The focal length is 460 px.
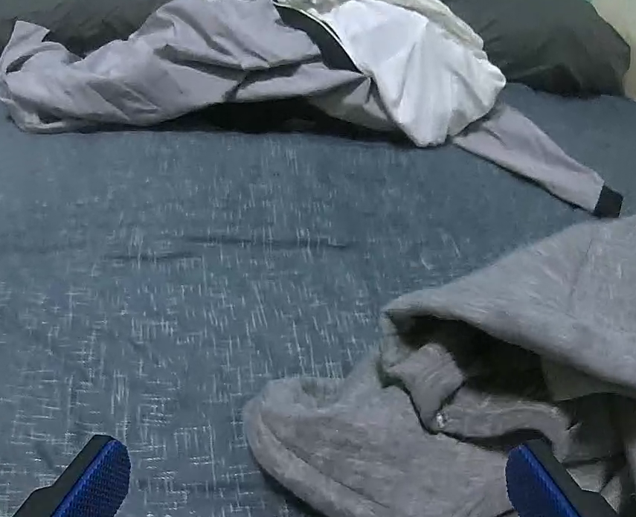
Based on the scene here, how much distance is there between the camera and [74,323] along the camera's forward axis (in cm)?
27.1

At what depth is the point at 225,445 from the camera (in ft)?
0.77

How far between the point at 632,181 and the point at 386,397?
715 mm

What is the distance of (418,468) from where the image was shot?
0.699 ft

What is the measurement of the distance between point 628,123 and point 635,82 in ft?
0.57

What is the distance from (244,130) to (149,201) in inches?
6.87

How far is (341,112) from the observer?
20.72 inches

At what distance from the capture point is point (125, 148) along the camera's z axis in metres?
0.45

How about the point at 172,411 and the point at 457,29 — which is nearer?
the point at 172,411

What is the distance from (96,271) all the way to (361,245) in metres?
0.21

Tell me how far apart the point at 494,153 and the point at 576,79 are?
0.56m

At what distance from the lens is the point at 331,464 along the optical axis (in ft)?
0.70

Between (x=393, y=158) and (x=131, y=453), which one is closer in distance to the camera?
(x=131, y=453)

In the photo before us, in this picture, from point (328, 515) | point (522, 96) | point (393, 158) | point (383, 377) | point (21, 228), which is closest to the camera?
point (328, 515)

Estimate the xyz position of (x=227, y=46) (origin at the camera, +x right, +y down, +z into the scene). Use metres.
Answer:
(-0.101, -0.242, 0.473)

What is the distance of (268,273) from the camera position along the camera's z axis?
34.0 centimetres

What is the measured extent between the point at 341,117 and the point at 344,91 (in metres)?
0.03

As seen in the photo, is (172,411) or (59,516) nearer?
(59,516)

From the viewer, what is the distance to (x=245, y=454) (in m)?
0.23

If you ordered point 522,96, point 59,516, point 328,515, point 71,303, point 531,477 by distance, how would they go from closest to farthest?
point 59,516 < point 531,477 < point 328,515 < point 71,303 < point 522,96

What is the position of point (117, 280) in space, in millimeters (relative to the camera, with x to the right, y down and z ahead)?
(-144, 14, 307)

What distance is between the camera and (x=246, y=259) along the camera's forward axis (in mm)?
347

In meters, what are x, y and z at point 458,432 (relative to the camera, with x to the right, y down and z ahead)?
(0.074, 0.090, 0.219)
